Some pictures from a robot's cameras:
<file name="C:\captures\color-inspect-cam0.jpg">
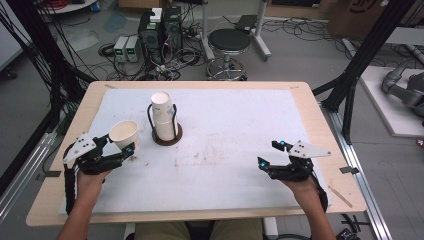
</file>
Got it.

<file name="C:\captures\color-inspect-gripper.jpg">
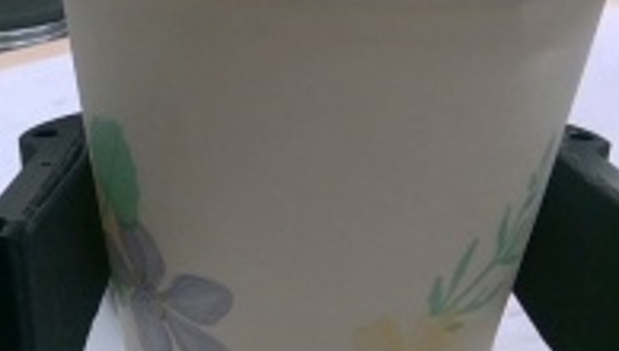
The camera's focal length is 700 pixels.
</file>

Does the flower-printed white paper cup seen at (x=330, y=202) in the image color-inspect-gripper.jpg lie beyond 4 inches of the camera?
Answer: no
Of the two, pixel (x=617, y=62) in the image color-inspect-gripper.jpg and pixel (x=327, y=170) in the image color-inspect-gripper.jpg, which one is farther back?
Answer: pixel (x=617, y=62) in the image color-inspect-gripper.jpg
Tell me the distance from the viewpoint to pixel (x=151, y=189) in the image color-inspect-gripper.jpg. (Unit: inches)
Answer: 2.8
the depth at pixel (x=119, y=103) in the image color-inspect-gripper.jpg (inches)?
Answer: 2.7
